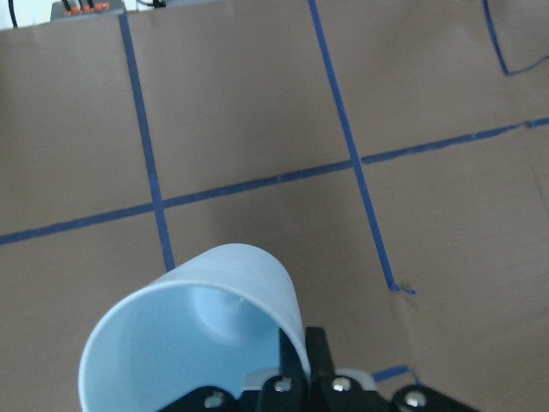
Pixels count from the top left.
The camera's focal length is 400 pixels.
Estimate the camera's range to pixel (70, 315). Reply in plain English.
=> 41.1 cm, roughly.
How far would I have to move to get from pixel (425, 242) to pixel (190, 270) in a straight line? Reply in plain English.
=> Looks like 38.9 cm.
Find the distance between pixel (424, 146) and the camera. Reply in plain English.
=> Around 51.1 cm.
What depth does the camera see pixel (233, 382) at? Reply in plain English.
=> Around 17.8 cm.
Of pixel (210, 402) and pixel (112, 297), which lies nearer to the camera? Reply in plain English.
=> I'd say pixel (210, 402).
